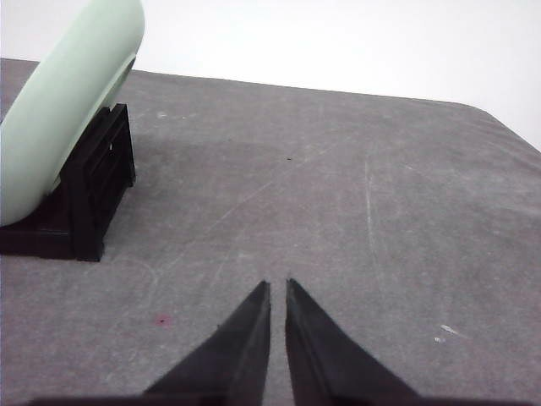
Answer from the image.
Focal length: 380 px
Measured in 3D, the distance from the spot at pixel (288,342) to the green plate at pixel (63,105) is 17.6 cm.
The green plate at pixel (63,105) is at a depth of 20.4 cm.
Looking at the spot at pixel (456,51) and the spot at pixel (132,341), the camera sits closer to the spot at pixel (132,341).
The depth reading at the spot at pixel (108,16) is 21.7 cm.
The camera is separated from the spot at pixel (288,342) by 10.8 cm.
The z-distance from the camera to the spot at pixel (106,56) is 21.9 cm.
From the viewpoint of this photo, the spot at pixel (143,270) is 28.2 cm away.
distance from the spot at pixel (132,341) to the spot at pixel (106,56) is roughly 16.8 cm
